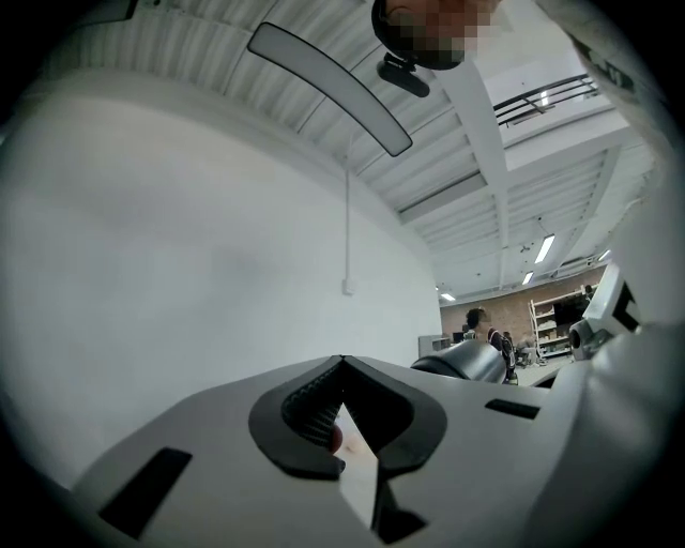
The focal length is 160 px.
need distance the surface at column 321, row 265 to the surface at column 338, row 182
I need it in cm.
80.3 centimetres.

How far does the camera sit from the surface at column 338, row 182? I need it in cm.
123.2 centimetres.

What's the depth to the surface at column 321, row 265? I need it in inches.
35.4 inches.

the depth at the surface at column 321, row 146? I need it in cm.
120.2 centimetres.

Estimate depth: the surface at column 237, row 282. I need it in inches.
22.7 inches.

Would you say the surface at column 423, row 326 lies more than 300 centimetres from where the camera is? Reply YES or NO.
NO.

